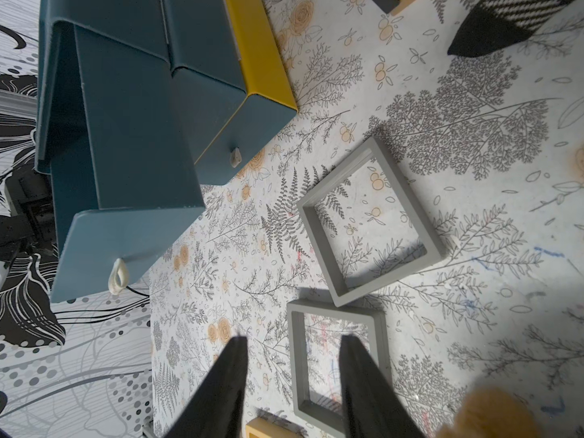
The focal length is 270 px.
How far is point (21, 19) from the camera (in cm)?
44.5
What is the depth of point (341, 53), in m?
0.287
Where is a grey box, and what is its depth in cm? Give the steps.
Location: (373, 148)
Opposite edges: (339, 164), (392, 282)
Size in the image = sqrt((392 - 339)^2 + (282 - 164)^2) = 129 px
True size ≈ 10.8 cm
Depth = focal length * true size / size in the image = 270 * 10.8 / 129 = 22.6 cm
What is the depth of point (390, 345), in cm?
24.0
